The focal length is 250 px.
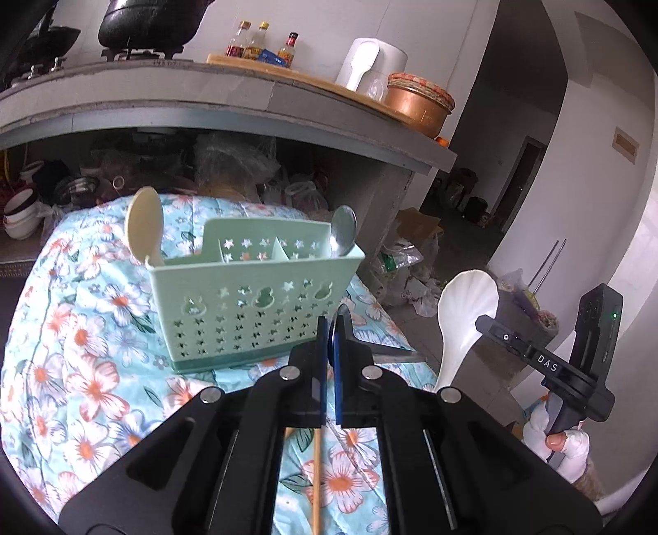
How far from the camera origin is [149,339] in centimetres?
21.6

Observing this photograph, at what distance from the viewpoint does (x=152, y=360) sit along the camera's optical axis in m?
0.199

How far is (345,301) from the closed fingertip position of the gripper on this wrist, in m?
0.242

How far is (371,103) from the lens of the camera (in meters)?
0.435

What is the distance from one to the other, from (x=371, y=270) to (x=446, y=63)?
128.6cm

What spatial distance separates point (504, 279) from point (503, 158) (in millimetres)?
2867

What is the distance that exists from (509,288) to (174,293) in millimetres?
2683

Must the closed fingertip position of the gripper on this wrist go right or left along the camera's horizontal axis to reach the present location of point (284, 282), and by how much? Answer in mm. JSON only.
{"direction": "left", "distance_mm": 37}

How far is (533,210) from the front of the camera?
6.146 ft

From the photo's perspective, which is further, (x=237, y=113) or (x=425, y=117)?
(x=425, y=117)

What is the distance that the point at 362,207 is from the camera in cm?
74.2

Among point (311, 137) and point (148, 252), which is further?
point (311, 137)

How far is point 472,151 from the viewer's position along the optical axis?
4.001 metres

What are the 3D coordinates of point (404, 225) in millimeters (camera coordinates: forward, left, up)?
(1154, -353, 171)

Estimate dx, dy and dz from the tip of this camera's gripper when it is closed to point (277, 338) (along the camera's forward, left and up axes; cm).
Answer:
(12.2, 5.5, -4.5)

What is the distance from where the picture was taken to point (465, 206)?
405.4 centimetres

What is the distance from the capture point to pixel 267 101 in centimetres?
35.8

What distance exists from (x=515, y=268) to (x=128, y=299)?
2.819m

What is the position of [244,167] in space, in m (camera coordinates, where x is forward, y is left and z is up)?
(0.538, 0.201, 0.220)

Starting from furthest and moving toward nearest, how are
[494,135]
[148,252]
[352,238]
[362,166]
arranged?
1. [494,135]
2. [362,166]
3. [352,238]
4. [148,252]

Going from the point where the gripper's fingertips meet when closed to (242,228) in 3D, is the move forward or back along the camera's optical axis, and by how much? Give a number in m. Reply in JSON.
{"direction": "forward", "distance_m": 0.093}

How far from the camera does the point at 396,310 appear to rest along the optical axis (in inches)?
47.99

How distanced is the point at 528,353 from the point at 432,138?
0.662 metres

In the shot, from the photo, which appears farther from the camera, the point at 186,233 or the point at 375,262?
the point at 375,262

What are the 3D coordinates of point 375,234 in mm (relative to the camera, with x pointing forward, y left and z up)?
(809, -146, 88)

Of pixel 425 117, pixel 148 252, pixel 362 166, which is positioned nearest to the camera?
pixel 148 252

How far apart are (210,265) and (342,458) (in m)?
0.213
